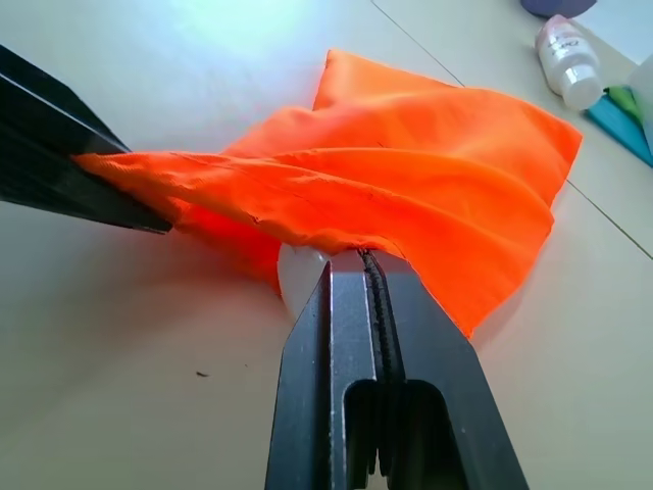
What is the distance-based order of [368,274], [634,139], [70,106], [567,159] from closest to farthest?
[368,274]
[70,106]
[567,159]
[634,139]

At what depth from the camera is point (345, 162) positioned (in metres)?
0.14

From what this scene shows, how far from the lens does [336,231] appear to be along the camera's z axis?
0.355 feet

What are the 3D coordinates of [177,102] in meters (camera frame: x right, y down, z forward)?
(-0.070, -0.068, 0.193)

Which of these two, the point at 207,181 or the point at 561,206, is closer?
the point at 207,181

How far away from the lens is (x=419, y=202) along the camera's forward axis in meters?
0.14

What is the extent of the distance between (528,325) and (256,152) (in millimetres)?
134

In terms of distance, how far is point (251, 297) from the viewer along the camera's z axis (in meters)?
0.13

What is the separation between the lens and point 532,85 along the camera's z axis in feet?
1.20

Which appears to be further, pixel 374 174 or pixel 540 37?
pixel 540 37

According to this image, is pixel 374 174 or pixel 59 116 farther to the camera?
pixel 374 174

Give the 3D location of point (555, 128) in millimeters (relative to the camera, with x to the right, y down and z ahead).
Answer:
(140, -70, 238)

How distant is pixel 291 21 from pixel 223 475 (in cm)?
29.4

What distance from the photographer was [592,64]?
13.39 inches

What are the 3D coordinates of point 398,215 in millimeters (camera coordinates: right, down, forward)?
(25, -9, 130)

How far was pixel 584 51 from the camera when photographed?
346 millimetres

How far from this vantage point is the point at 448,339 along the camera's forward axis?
6.3 centimetres

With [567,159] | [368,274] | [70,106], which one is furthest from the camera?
[567,159]

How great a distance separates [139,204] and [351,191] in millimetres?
61

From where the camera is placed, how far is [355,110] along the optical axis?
18.9cm

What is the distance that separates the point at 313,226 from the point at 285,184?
14 millimetres

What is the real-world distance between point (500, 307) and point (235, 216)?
0.411ft

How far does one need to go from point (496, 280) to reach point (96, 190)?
0.14m
